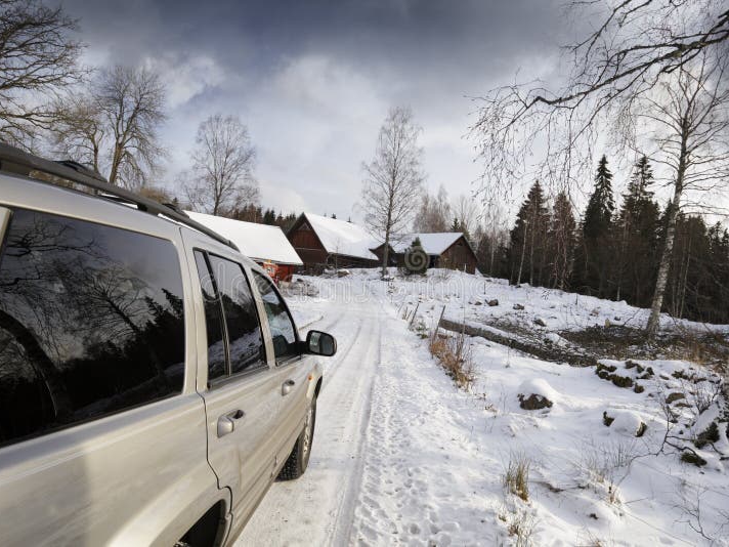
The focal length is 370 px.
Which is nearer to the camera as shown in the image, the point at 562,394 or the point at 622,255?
the point at 562,394

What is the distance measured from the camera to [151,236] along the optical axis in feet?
4.64

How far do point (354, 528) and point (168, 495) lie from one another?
2.18 meters

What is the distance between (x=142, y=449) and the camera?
115cm

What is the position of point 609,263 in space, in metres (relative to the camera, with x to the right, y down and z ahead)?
(13.24, -0.52, 20.58)

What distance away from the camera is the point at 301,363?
3.21m

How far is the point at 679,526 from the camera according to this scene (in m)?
3.26

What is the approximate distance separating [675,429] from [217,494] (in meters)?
5.64

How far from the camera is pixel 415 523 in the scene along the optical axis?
10.0 ft

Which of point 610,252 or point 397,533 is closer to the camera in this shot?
point 397,533

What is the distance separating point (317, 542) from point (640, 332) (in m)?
18.1

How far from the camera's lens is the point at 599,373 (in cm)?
862

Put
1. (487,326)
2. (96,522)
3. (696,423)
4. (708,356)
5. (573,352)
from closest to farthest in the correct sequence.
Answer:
(96,522), (696,423), (708,356), (573,352), (487,326)

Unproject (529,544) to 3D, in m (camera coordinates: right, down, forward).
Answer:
(1.24, 2.03, 2.83)

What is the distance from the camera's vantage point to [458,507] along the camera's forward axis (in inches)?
131

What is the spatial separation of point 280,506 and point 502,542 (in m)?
1.77

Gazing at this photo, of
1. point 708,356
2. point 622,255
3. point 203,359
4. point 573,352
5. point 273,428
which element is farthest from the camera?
point 622,255

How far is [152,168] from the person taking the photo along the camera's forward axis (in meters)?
28.3

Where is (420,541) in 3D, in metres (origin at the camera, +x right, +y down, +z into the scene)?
(0.42, 2.05, 2.86)

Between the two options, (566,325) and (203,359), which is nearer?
(203,359)

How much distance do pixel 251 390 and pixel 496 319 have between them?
63.1 feet

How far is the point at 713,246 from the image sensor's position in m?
23.6

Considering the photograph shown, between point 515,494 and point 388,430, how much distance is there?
178 centimetres
